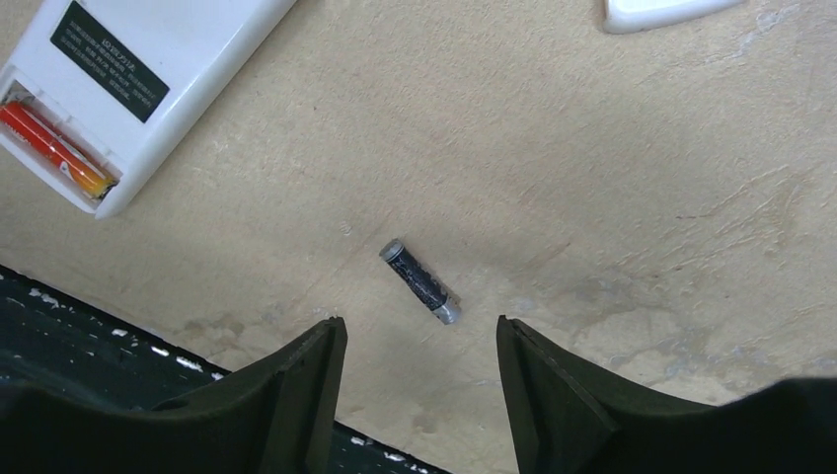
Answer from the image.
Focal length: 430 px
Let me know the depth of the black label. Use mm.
139
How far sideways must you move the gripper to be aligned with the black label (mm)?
110 left
